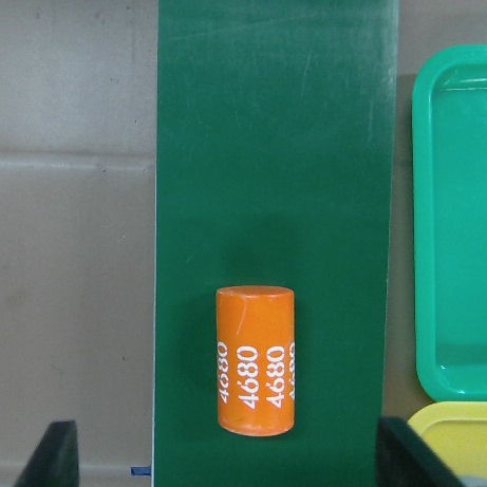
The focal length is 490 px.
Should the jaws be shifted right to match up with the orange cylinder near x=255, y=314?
yes
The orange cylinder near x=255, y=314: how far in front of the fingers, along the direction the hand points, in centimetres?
11.3 centimetres
